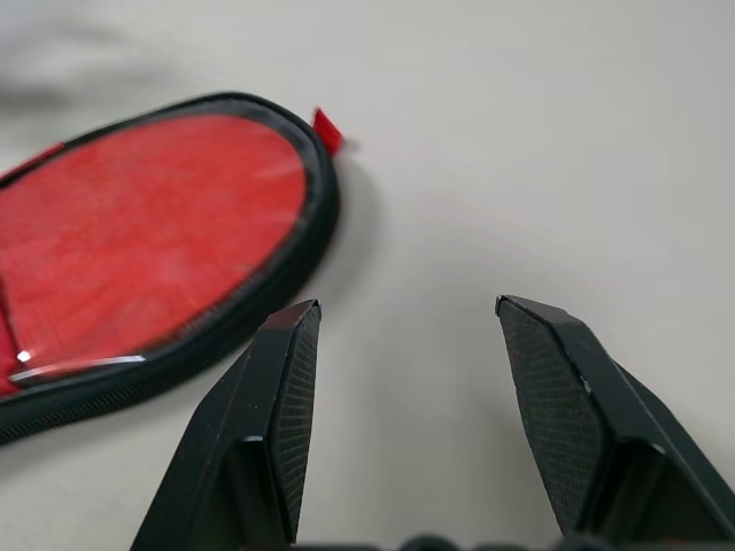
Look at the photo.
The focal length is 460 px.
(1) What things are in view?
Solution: A red and black zippered case, two black gripper jaws and a pale surface.
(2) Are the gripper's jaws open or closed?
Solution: The gripper's jaws are open, with nothing between them.
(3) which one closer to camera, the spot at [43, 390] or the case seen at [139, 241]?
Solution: The spot at [43, 390]
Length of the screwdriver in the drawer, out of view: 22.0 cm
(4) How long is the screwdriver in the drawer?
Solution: 22.0 cm
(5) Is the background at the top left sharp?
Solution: No, it's blurry.
